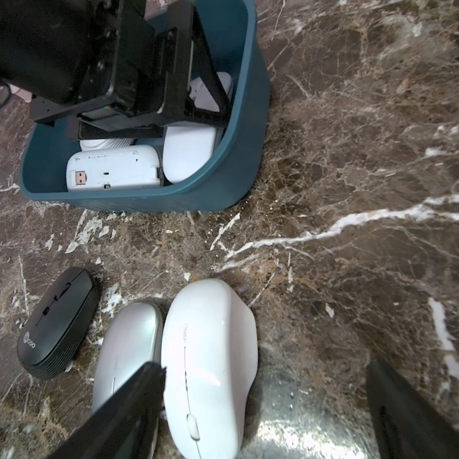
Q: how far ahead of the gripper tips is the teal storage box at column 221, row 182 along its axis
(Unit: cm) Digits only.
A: 11.0
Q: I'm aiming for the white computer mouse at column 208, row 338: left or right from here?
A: left
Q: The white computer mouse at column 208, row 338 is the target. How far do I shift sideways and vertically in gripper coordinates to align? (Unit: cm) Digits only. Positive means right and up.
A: [-3.5, -4.4]
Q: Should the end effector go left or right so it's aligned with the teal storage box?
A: left
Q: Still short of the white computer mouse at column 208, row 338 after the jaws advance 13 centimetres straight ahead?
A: No
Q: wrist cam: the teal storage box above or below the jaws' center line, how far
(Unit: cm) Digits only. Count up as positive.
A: +3.6
